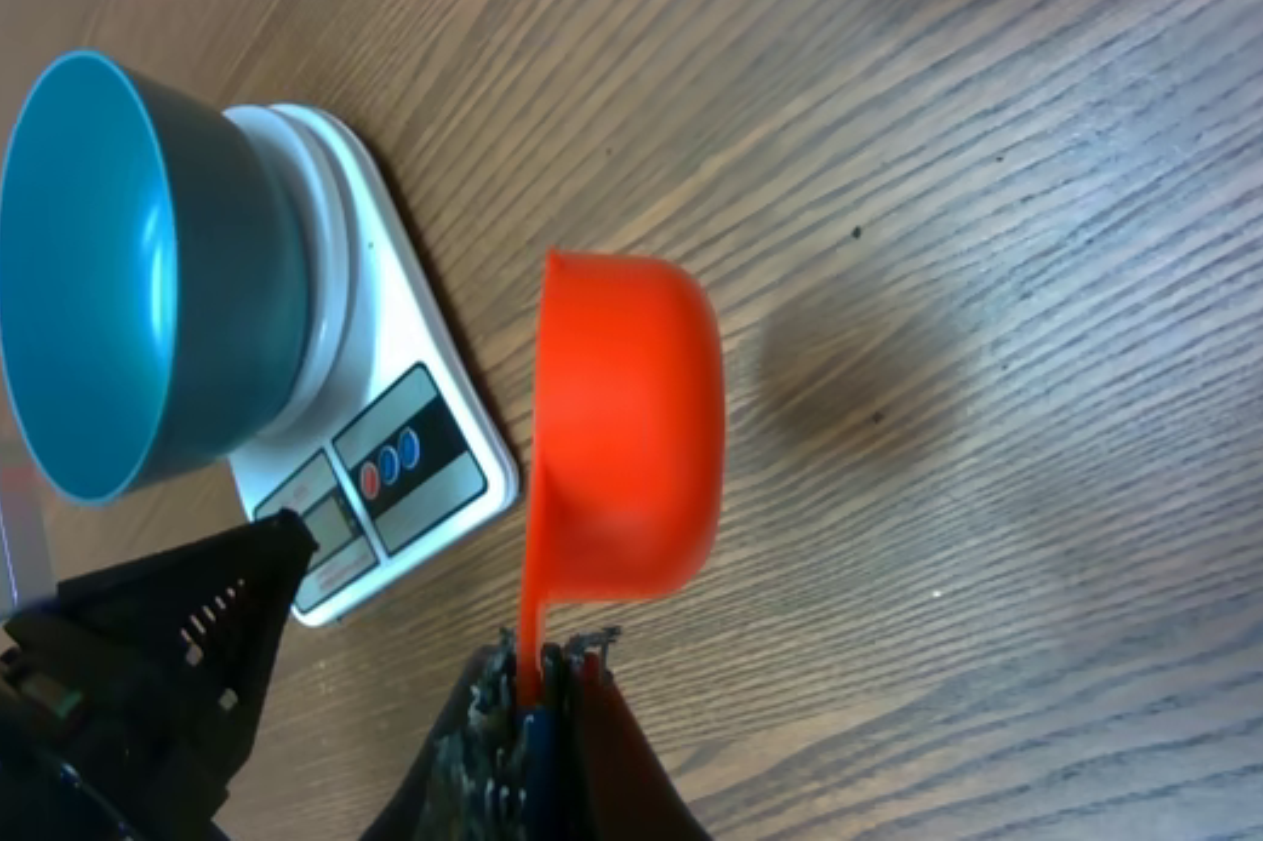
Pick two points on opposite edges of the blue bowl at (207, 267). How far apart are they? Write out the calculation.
Real size ≈ 13.5 cm
Opposite edges: (151, 81), (151, 481)
Apparent size = 481 − 81 = 400 px
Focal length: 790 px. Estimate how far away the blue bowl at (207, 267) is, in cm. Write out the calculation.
Depth = focal length × real size ÷ apparent size = 790 × 13.5 ÷ 400 = 26.7 cm
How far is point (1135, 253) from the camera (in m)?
0.18
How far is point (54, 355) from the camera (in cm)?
35.1
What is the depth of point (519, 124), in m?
0.29
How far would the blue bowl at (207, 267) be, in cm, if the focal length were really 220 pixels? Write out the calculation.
Depth = focal length × real size ÷ apparent size = 220 × 13.5 ÷ 400 = 7.4 cm
